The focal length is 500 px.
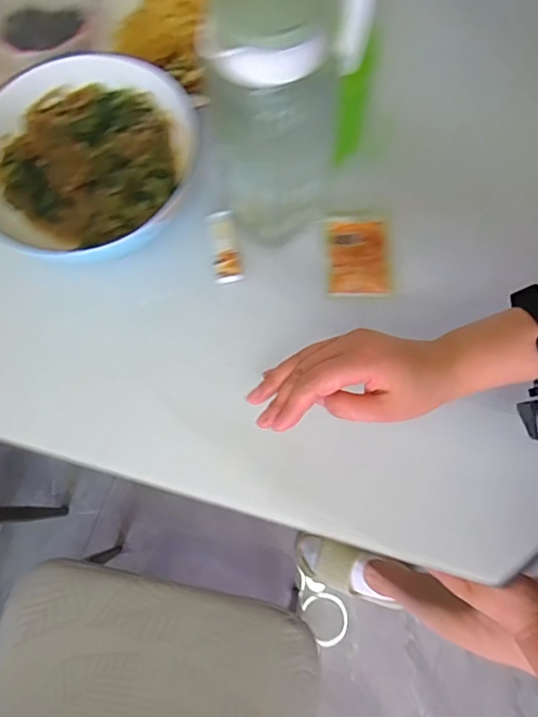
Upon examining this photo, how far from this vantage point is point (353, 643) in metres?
1.089

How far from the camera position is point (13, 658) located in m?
0.670

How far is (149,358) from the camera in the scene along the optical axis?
20.09 inches

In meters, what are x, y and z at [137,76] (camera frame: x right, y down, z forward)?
(-0.137, -0.295, 0.516)

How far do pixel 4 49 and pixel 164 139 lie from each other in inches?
8.02

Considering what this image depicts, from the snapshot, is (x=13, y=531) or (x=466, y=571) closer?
(x=466, y=571)

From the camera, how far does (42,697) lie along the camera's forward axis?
2.148 feet

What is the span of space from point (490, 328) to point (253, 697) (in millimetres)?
582

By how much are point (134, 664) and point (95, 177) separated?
610mm

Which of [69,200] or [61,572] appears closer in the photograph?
[69,200]

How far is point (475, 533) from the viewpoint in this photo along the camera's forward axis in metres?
0.448

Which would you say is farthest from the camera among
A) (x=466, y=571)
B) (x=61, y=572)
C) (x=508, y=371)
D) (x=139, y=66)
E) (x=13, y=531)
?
(x=13, y=531)

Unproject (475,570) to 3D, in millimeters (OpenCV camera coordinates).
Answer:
(176, 181, 436)

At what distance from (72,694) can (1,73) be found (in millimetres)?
750

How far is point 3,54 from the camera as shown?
529 millimetres

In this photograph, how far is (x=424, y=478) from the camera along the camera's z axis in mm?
467

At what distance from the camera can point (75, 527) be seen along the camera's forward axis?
1.162 m

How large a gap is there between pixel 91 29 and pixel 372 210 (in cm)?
36.5

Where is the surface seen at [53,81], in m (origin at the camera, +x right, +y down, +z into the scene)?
(-0.229, -0.295, 0.523)

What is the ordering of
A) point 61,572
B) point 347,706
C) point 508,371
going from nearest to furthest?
1. point 508,371
2. point 61,572
3. point 347,706

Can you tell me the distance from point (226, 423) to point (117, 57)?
391 mm

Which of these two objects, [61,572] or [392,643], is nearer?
[61,572]

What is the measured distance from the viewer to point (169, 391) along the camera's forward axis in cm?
50.1
